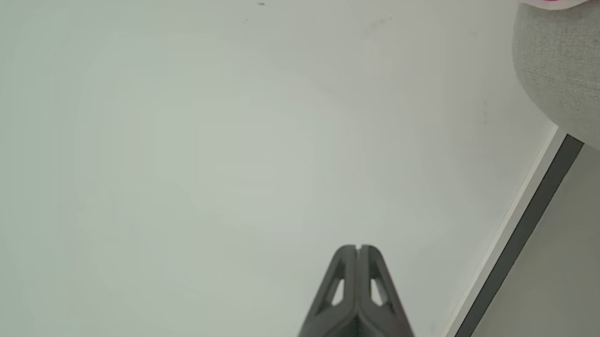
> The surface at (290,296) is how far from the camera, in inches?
Approx. 29.9 in
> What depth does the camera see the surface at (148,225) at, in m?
Approx. 0.722 m
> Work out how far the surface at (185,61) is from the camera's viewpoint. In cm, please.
Approx. 62.2 cm
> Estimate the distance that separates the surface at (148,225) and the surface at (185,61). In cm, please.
Approx. 30.1 cm
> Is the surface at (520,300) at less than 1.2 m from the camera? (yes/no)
Yes
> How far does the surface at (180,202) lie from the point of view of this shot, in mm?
Approx. 702 mm
